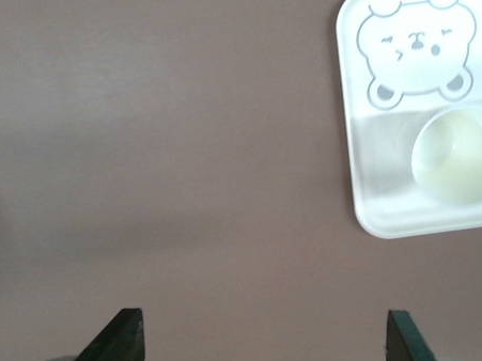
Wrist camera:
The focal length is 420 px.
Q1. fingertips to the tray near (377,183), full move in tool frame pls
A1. Right 90 mm, up 36 mm, forward 224 mm.

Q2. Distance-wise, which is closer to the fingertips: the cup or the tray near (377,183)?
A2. The tray.

